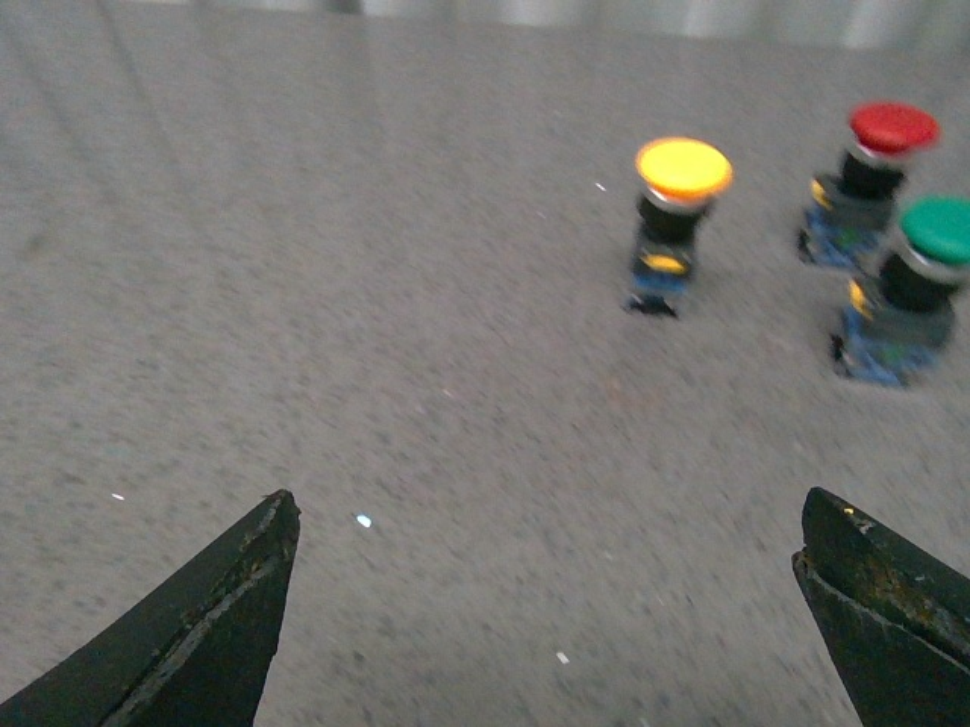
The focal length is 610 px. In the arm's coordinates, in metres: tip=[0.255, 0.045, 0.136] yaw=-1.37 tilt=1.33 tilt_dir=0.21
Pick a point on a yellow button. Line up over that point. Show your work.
Yellow button: pixel (675, 220)
Spot straight below the gripper: (514, 709)
Gap right in the picture ~ 0.072 m
Gap up in the picture ~ 0.173 m
Picture right, in the arm's axes = (cos(yaw), sin(yaw)) = (cos(-1.37), sin(-1.37)) = (0.199, -0.980)
Picture up, in the arm's axes = (-sin(yaw), cos(yaw)) = (0.980, 0.199)
Move = gap right * picture right + gap up * picture up = 0.072 * (0.199, -0.980) + 0.173 * (0.980, 0.199) = (0.184, -0.036) m
Target = tip + move = (0.255, 0.045) + (0.184, -0.036) = (0.439, 0.009) m
Length of the move = sqrt(0.184**2 + (-0.036)**2) = 0.187 m
Already lined up (within 0.02 m)? 0.187 >= 0.02, so no
